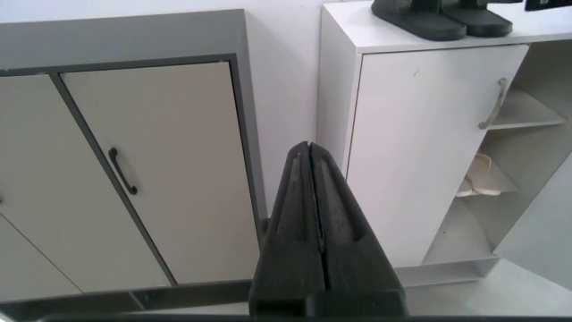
Prompt: Locate the dark-topped cabinet with one point.
Response: [170, 161]

Prompt: From where the camera sits, does point [162, 23] lie nearer than point [197, 221]? True or false?
Response: true

Prompt: From the camera, how far is point [281, 14]?
Response: 50.0 cm

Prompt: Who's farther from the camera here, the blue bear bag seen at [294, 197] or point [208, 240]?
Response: no blue bear bag in view

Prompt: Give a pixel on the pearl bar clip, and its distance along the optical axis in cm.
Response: not in the image

